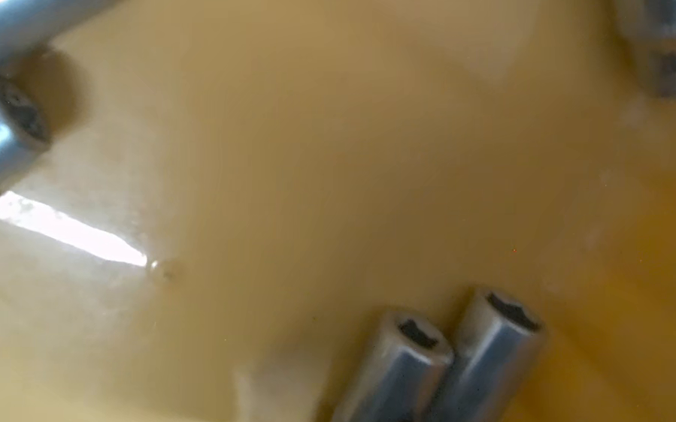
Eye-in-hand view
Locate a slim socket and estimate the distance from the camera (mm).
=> x=375, y=421, 95 mm
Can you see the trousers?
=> No
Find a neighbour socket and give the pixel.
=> x=486, y=357
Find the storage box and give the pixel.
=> x=328, y=46
